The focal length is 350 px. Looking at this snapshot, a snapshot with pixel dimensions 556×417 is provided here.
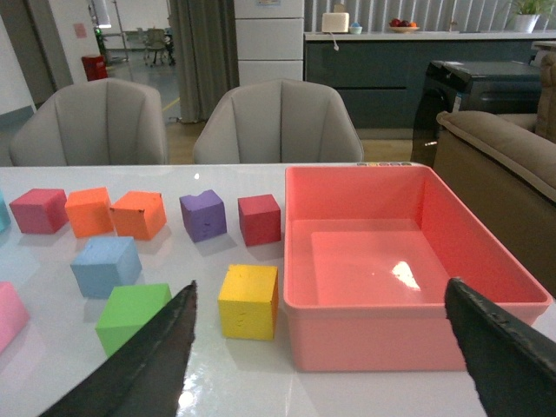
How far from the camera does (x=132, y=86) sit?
3.339 feet

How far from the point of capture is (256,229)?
55.5 cm

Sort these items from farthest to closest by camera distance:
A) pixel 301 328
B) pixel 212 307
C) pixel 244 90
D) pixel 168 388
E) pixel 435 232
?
pixel 244 90, pixel 435 232, pixel 212 307, pixel 301 328, pixel 168 388

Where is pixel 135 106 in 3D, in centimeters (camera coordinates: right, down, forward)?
(-42.0, -31.3, 101.4)

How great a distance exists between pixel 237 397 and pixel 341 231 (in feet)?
1.096

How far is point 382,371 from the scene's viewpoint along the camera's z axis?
14.57 inches

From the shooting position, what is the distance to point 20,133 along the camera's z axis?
41.62 inches

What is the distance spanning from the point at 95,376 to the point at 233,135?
3.279ft

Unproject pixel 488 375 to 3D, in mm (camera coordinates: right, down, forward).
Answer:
(50, 39, 81)

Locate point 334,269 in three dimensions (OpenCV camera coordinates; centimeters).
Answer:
(8.3, 8.5, 51.8)

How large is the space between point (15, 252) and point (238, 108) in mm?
660

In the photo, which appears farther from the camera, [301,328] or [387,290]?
[387,290]

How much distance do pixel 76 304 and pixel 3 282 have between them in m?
0.090

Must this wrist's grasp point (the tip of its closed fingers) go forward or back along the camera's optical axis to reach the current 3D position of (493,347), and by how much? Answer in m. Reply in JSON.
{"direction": "back", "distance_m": 0.022}

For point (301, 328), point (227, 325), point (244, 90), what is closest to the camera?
point (301, 328)

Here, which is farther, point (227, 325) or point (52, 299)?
point (52, 299)

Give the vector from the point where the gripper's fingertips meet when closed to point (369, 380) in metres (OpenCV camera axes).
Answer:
(0.088, 0.154, 0.262)

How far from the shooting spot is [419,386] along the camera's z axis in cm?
35.6

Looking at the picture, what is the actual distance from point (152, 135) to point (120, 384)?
101.1 cm

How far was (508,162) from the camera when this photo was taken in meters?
1.194

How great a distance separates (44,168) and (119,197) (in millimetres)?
316

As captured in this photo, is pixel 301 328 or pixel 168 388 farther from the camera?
pixel 301 328

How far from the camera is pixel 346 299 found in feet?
1.523

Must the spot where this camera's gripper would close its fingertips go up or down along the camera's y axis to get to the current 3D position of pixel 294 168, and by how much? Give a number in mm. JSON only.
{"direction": "up", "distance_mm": 97}

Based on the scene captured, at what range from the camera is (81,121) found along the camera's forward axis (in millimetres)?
1071

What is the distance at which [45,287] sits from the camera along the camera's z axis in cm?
49.2

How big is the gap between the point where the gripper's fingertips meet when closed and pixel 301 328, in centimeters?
24.7
